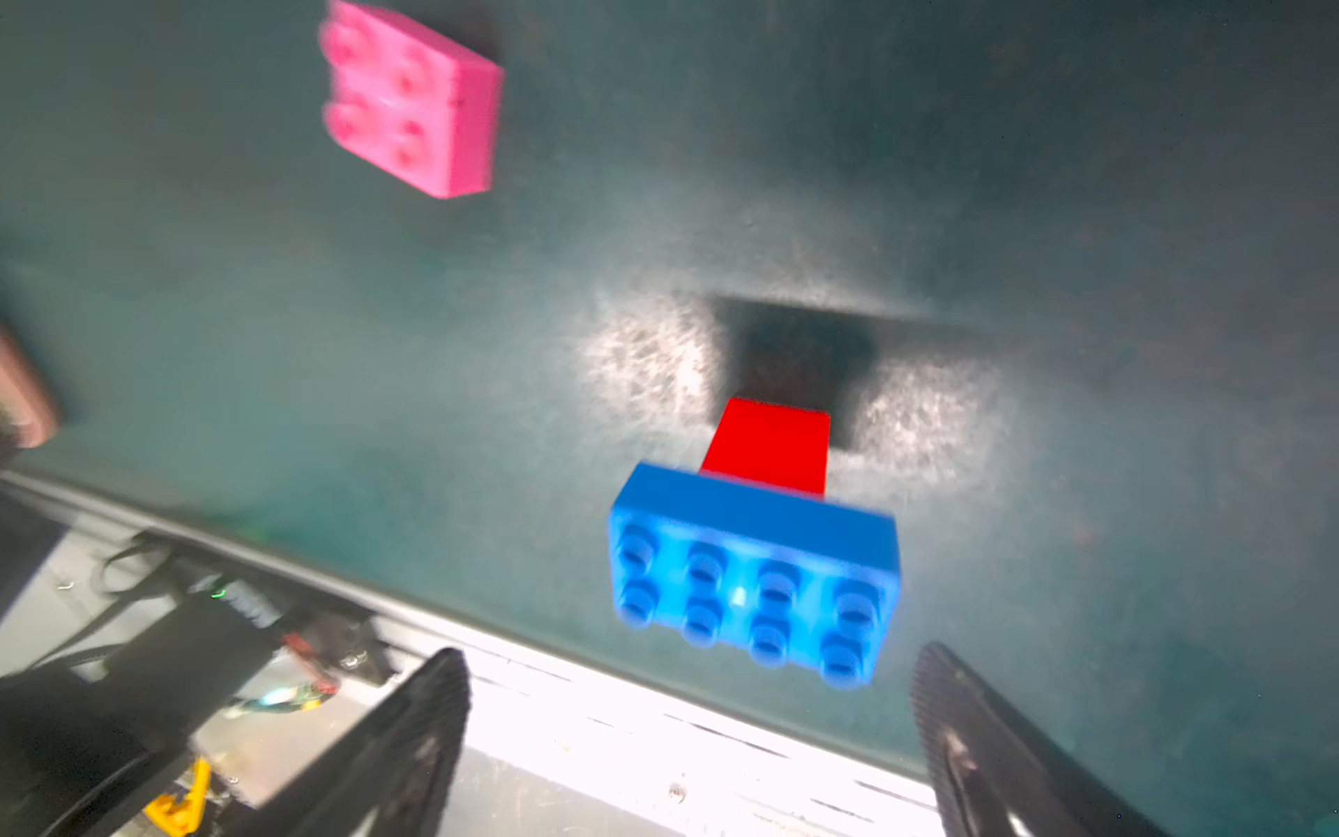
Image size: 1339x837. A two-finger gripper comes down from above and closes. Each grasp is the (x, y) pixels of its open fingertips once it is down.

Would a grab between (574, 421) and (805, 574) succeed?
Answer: No

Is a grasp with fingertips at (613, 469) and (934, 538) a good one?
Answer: Yes

